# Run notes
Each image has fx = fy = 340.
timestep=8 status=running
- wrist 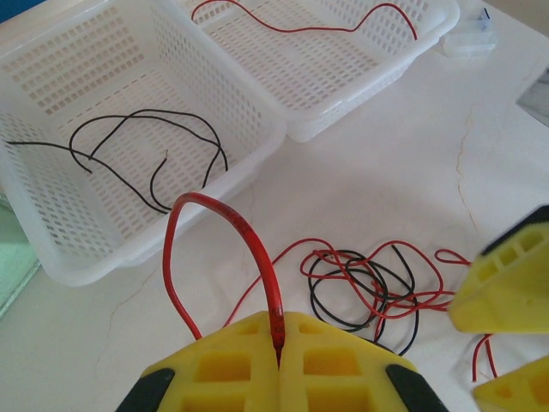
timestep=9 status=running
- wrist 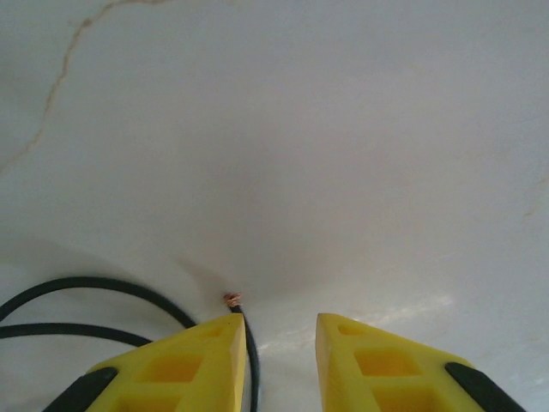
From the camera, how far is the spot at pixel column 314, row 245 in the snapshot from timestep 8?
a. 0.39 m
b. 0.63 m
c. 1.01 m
a
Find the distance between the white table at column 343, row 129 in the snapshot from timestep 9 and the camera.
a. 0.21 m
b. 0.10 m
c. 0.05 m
b
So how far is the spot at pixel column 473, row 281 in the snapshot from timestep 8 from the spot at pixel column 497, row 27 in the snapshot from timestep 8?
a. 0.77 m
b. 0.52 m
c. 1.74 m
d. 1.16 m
b
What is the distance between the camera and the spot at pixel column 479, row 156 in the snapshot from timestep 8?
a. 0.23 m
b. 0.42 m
b
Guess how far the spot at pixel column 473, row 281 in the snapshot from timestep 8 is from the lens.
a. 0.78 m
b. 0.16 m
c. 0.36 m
b
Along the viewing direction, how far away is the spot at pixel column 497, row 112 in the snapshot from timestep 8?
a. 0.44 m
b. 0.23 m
a
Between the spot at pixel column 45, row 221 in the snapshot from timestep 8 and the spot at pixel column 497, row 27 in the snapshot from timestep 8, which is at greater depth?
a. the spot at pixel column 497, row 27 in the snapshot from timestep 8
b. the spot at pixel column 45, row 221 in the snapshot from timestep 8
a
